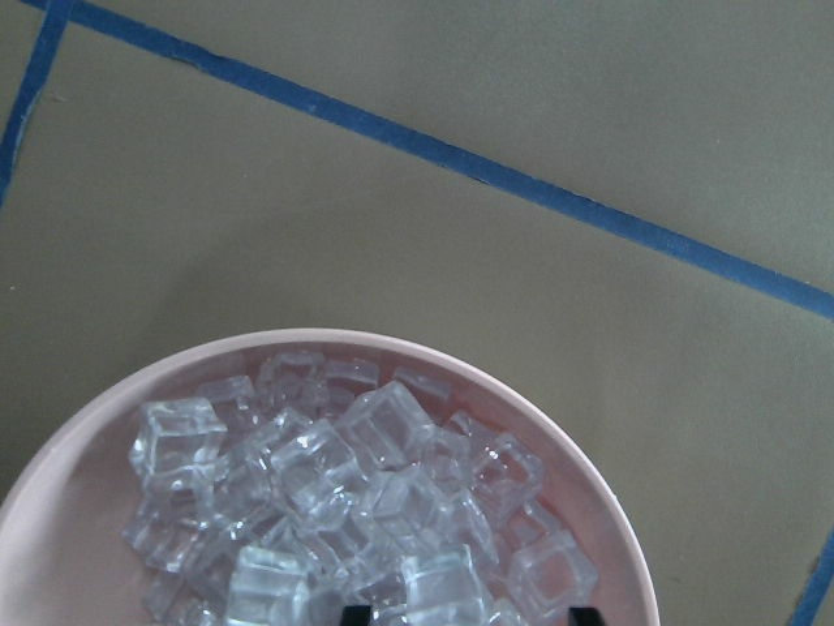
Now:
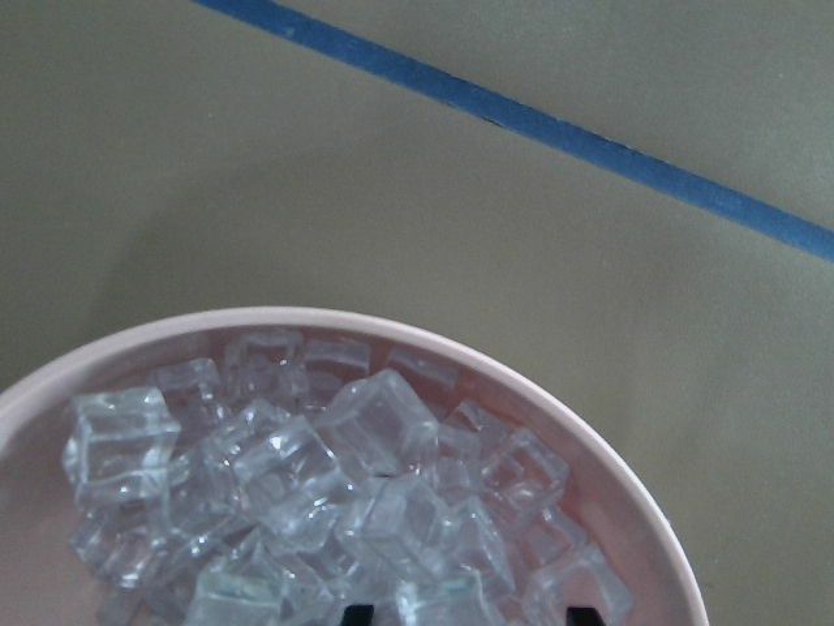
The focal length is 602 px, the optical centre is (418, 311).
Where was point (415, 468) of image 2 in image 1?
[416, 465]
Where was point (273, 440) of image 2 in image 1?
[300, 439]
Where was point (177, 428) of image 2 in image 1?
[224, 428]
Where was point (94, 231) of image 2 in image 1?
[145, 272]
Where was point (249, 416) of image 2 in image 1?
[280, 422]
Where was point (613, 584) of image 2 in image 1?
[582, 563]
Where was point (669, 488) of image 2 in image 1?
[637, 492]
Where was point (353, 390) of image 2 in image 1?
[365, 400]
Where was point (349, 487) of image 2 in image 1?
[363, 477]
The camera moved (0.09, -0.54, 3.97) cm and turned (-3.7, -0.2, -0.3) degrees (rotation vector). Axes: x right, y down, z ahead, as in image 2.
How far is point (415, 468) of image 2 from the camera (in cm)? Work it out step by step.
Match in image 1: (416, 465)
Lens distortion: small
Corrected for the turn = (416, 465) rotated by (3.7, 0.2, 0.3) degrees = (417, 424)
Disparity in y = 424 - 468 = -44 px
Pixels from centre = 424 - 311 = 113 px
Depth = (focal length * move down - pixels from centre * move ahead) / disparity = (602 * (-0.54) - 113 * 3.97) / (-44) = (-325.08 - 448.61) / (-44) = -773.69 / (-44) = 17.6 cm
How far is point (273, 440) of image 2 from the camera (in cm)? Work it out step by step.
Match in image 1: (300, 439)
Lens distortion: small
Corrected for the turn = (300, 439) rotated by (3.7, 0.2, 0.3) degrees = (303, 398)
Disparity in y = 398 - 440 = -42 px
Pixels from centre = 398 - 311 = 87 px
Depth = (focal length * move down - pixels from centre * move ahead) / disparity = (602 * (-0.54) - 87 * 3.97) / (-42) = (-325.08 - 345.39) / (-42) = -670.47 / (-42) = 16.0 cm
